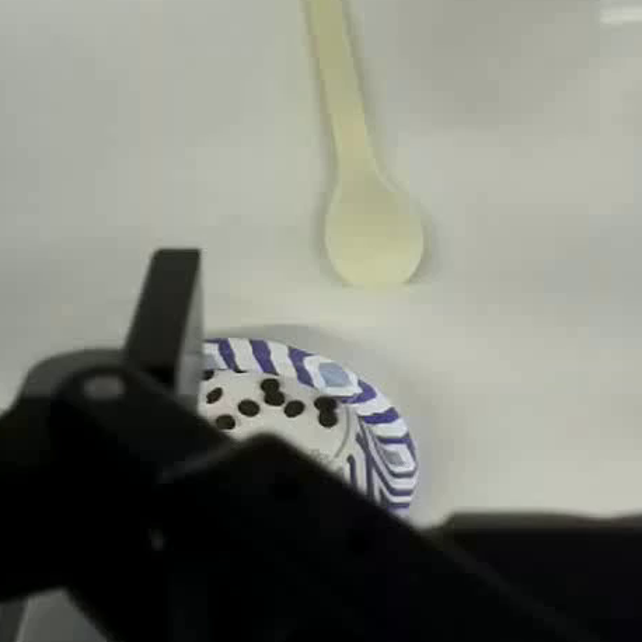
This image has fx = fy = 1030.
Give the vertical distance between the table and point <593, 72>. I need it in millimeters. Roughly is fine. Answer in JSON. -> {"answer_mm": 0}
